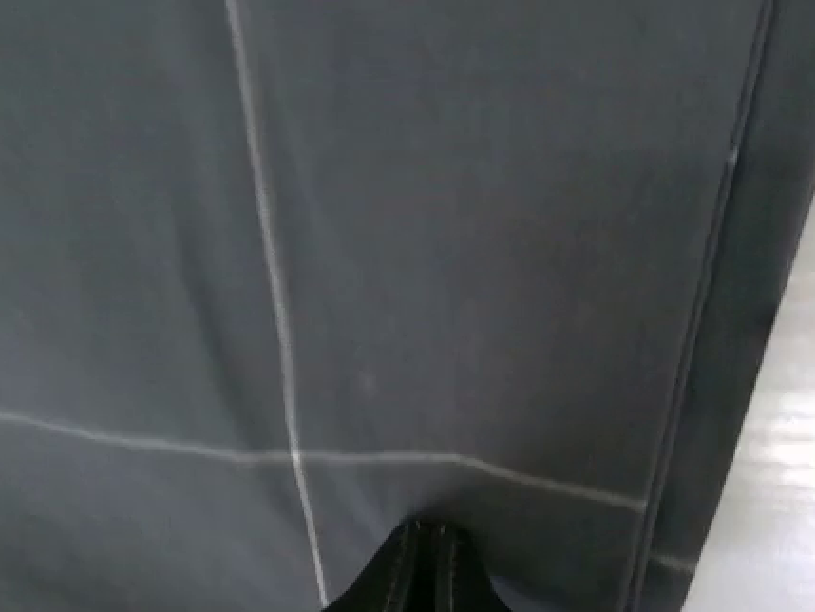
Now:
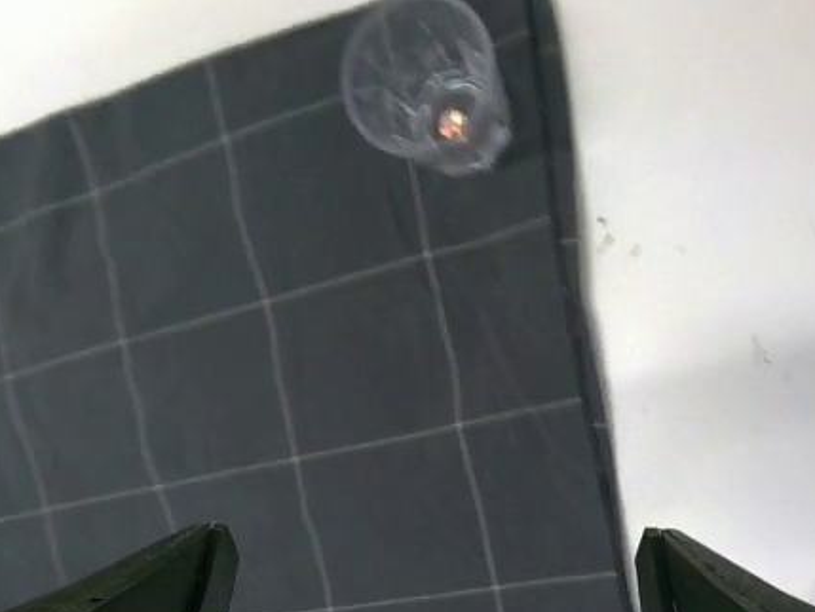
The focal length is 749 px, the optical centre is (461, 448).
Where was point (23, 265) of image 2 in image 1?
out of view
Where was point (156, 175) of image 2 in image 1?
out of view
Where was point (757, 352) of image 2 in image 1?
out of view
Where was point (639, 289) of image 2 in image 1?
out of view
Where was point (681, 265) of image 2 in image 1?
out of view
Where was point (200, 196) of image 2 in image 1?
out of view
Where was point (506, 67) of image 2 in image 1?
out of view
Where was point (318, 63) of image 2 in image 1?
out of view
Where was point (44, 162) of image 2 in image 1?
out of view
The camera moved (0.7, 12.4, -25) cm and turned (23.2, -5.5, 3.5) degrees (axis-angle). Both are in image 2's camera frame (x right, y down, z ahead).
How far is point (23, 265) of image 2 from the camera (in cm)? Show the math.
Same point in image 1: out of view, so can't triangulate
Depth: about 45.5 cm
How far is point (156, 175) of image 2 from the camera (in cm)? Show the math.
Same point in image 1: out of view, so can't triangulate
Depth: about 41.7 cm
